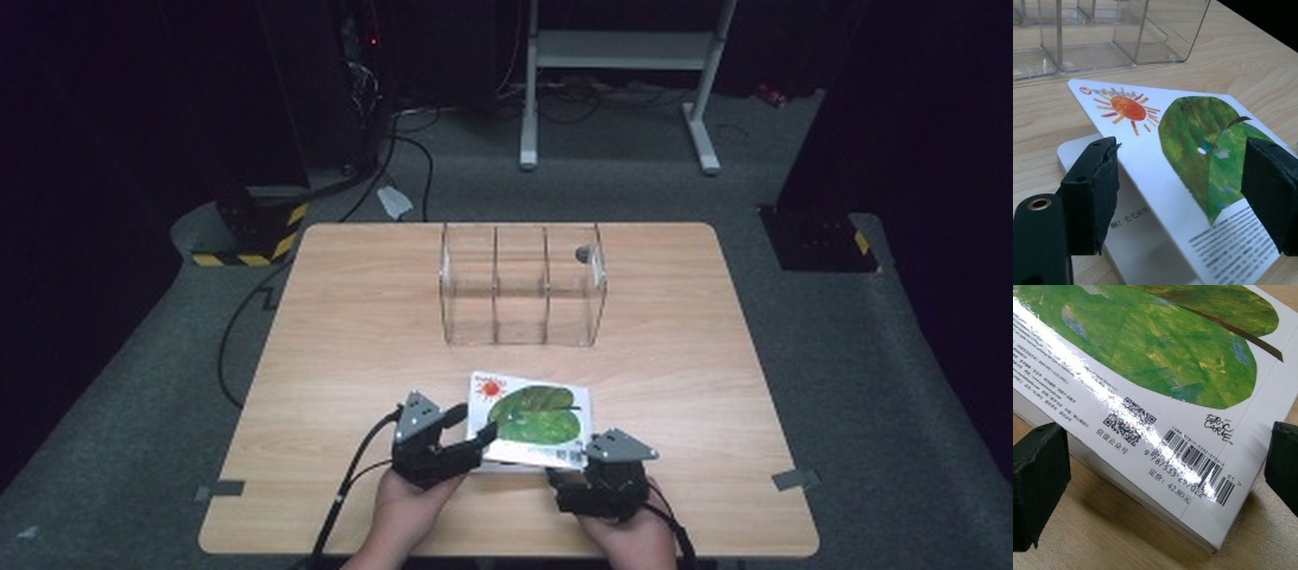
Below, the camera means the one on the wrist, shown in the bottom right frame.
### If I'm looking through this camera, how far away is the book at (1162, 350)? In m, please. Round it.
0.11 meters

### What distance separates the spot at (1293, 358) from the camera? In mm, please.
127 millimeters

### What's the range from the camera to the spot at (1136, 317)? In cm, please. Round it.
11 centimeters

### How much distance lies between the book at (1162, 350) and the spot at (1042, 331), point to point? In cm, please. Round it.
5 centimeters

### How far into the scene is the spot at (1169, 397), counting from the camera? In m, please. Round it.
0.09 meters

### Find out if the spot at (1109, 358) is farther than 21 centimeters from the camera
no

